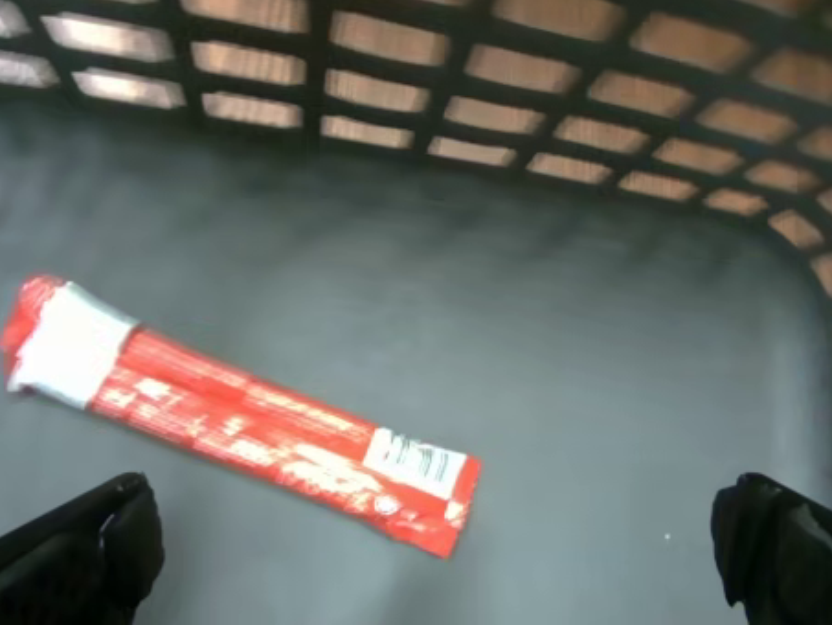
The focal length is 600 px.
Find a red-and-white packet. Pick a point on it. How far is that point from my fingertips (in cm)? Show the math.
Where the fingertips would meet: pixel (440, 507), depth ≈ 9.5 cm
Red-and-white packet: pixel (83, 355), depth ≈ 18.5 cm
Forward = object depth − fingertip depth = 18.5 − 9.5 = 9.0 cm
Right of the fingertips ≈ -11.2 cm
Down from the fingertips ≈ -1.5 cm
Straight-line distance = √(forward² + right² + down²) = √(9.0² + (-11.2)² + (-1.5)²) = 14.4 cm
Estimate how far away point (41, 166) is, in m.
0.189
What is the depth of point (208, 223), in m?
0.201
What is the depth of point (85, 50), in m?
0.160
